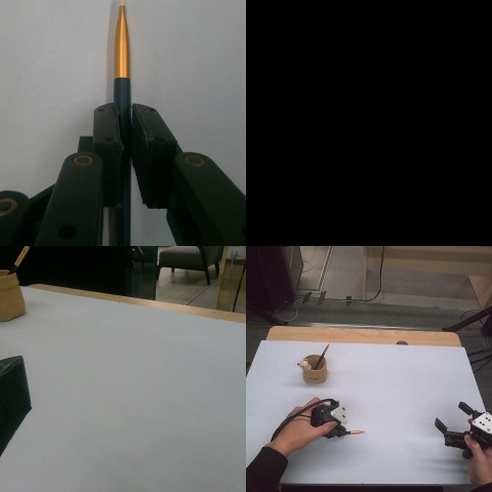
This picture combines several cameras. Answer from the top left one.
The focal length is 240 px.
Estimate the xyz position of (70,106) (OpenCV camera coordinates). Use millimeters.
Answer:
(-25, -8, 110)

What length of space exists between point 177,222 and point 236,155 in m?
0.059

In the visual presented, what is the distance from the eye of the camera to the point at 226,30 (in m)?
0.124

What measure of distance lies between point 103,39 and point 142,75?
0.026 m

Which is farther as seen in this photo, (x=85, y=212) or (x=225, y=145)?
(x=225, y=145)

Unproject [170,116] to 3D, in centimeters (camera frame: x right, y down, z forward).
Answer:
(2.2, -0.3, 11.5)

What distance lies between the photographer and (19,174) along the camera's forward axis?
10.3 cm

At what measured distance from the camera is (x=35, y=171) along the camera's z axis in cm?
10.4

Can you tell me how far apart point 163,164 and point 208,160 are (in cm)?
1.3

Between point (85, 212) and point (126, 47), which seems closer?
point (85, 212)

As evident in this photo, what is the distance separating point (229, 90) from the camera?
120 mm

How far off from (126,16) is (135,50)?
0.018 metres

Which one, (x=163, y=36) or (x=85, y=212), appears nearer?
(x=85, y=212)

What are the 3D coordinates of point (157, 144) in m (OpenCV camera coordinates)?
(0.011, 0.007, 0.076)

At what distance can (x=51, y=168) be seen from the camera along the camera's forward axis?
0.105m

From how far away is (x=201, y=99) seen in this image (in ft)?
0.386

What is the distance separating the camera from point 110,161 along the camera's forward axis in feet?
0.249

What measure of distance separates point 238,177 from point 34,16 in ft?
0.409

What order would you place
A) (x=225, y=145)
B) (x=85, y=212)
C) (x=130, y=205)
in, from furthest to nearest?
(x=225, y=145) > (x=130, y=205) > (x=85, y=212)

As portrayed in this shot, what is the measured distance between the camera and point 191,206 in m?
0.062

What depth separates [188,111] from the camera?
0.381 feet

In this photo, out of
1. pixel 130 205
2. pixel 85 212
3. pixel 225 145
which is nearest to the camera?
pixel 85 212
